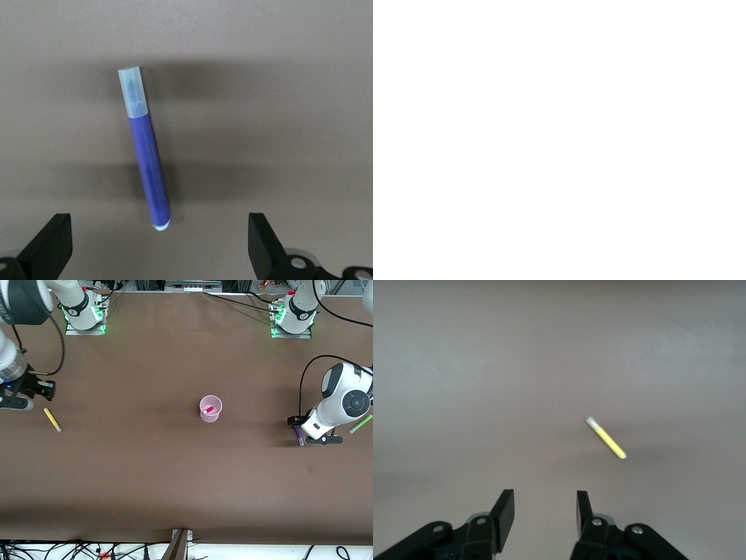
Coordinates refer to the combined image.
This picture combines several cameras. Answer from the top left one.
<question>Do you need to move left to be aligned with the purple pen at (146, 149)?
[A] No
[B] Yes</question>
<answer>B</answer>
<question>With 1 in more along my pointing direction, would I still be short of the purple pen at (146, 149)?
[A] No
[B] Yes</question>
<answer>B</answer>
